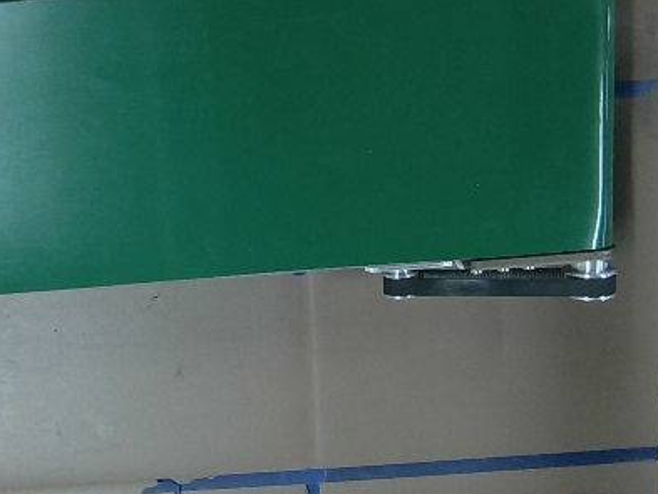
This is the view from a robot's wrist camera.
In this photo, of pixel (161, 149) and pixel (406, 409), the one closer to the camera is pixel (161, 149).
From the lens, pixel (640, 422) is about 52.6 centimeters away.
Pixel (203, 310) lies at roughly 48.5 centimeters from the camera.
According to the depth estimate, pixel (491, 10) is 39.0 centimeters from the camera.
